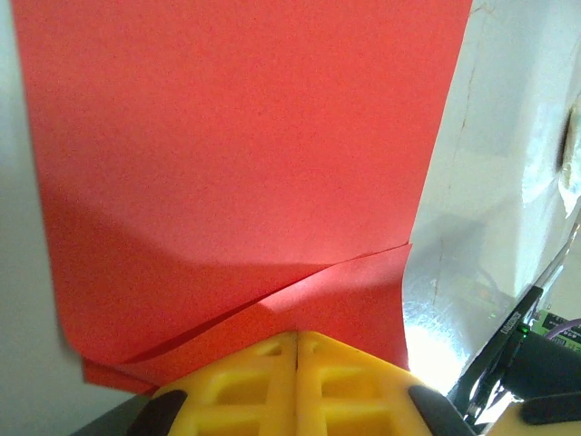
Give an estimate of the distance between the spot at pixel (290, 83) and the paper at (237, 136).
1.5 cm
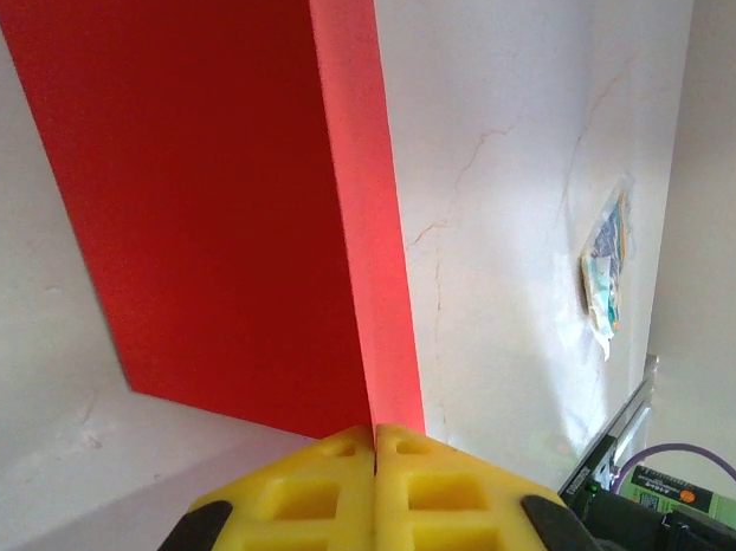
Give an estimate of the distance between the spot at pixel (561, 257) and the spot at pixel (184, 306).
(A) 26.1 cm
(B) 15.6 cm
(A) 26.1 cm
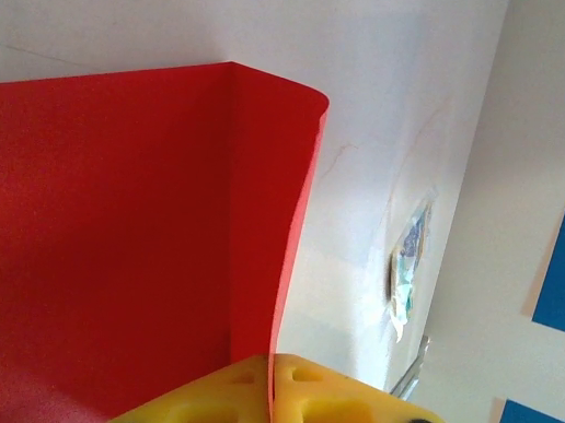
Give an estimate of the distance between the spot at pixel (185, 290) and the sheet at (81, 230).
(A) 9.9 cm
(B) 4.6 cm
(B) 4.6 cm
